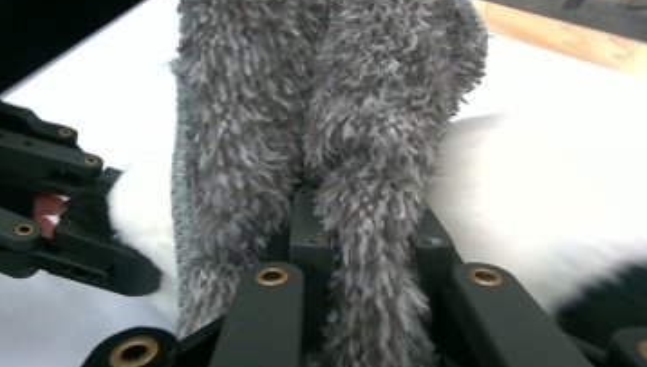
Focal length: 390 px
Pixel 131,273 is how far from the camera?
0.146 m
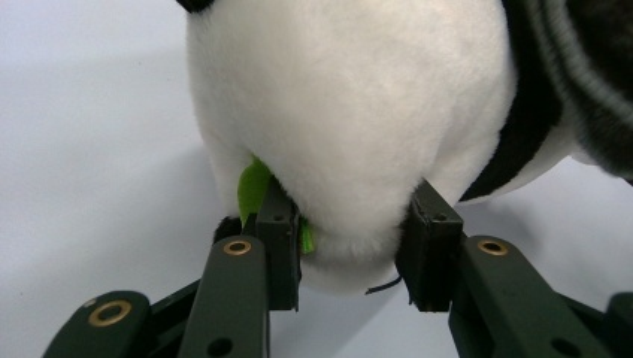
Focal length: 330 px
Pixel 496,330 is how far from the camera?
0.052 m
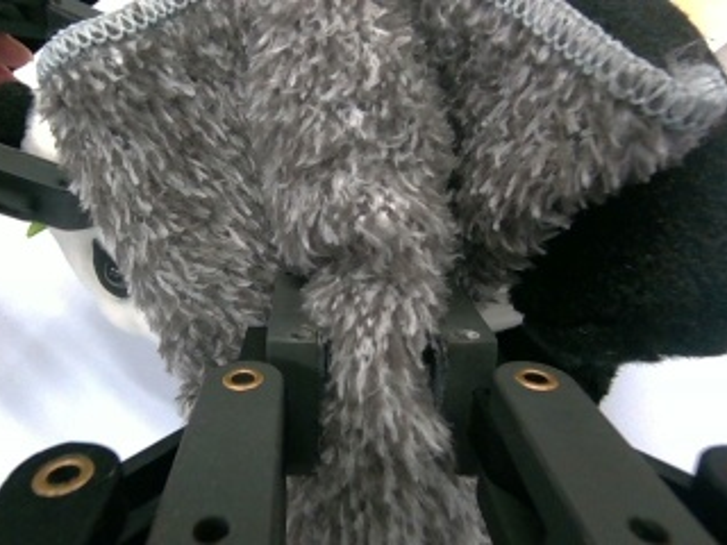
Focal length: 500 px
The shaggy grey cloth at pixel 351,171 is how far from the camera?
0.085 m
